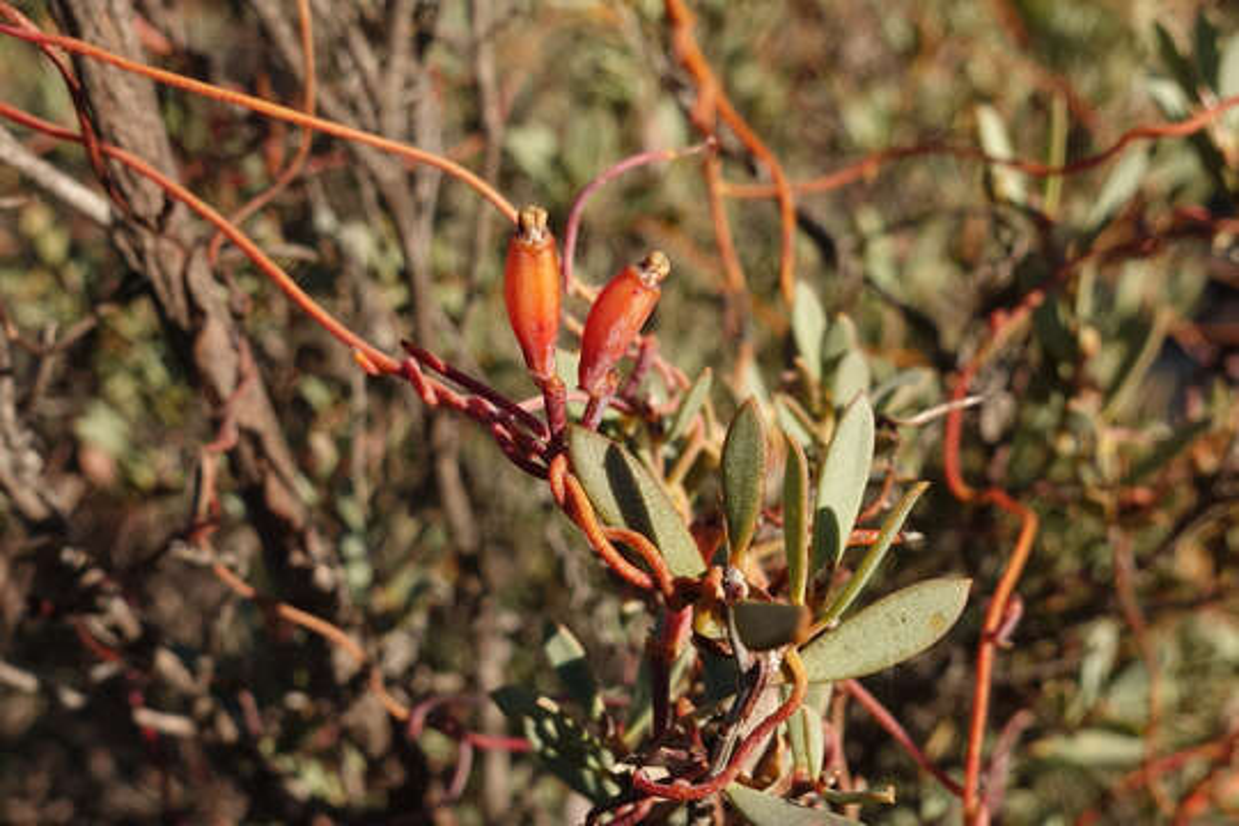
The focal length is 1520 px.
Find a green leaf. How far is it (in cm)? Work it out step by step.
Position in the image: (843, 482)
Opposite edges: (815, 572), (863, 398)
Span in pixels = √((863 - 815)² + (572 - 398)²) = 180 px
True span ≈ 2.1 cm
Depth = focal length · true span / span in pixels = 1520 · 2.1 / 180 = 17.7 cm
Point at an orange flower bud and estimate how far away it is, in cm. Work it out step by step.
Position in the image: (533, 290)
Opposite edges: (528, 207), (540, 377)
Span in pixels = √((540 - 528)² + (377 - 207)²) = 170 px
True span ≈ 1.9 cm
Depth = focal length · true span / span in pixels = 1520 · 1.9 / 170 = 17.0 cm
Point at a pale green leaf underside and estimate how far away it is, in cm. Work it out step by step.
Position in the image: (886, 632)
Opposite edges: (806, 671), (971, 581)
Span in pixels = √((971 - 806)² + (671 - 581)²) = 188 px
True span ≈ 2.1 cm
Depth = focal length · true span / span in pixels = 1520 · 2.1 / 188 = 17.0 cm
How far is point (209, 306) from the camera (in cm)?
23.1
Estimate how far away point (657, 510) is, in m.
0.167
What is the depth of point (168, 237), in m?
0.226
